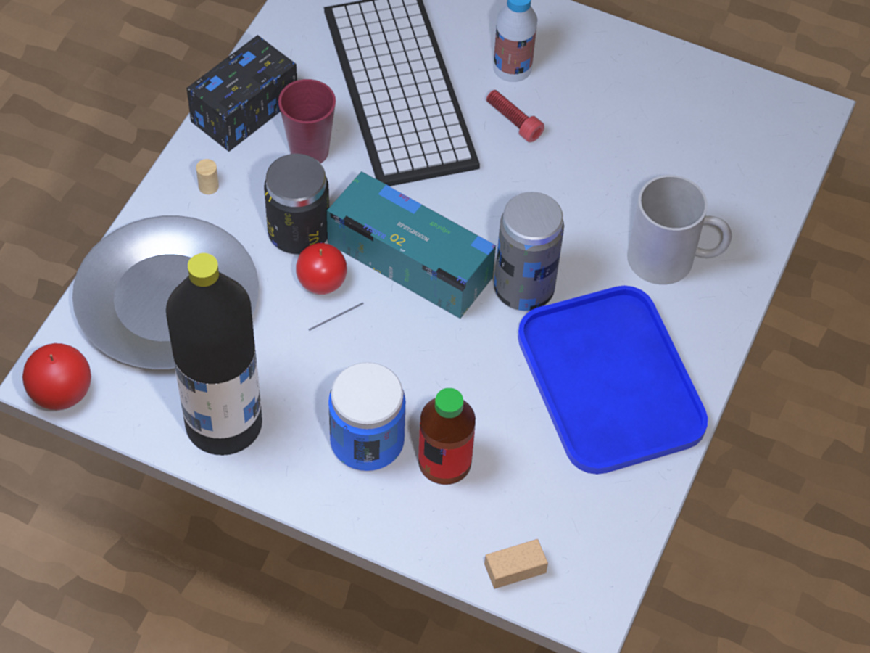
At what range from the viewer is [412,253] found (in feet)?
6.97

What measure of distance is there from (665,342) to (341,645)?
0.80 m

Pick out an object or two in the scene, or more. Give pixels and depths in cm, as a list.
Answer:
- keyboard (400, 91): 232.5 cm
- box (241, 92): 225.1 cm

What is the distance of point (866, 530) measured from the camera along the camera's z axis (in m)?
2.79

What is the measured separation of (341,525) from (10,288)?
1175 millimetres

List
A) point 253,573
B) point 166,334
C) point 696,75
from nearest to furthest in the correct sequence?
point 166,334
point 696,75
point 253,573

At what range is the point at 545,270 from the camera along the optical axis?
210.0 centimetres

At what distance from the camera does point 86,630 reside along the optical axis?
8.734 ft

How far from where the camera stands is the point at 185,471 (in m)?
2.04

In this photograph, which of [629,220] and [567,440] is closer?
[567,440]

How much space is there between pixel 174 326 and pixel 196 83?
19.57 inches

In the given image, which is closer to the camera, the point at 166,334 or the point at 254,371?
the point at 254,371

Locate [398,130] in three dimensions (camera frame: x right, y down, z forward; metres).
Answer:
(-0.046, -0.245, 2.290)

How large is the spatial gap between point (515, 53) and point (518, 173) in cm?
15.9

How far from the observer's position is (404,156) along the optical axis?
89.30 inches

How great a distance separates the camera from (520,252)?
206.6cm

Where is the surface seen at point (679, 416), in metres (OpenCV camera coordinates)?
(0.281, 0.103, 2.093)

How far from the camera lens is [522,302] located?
2148 mm
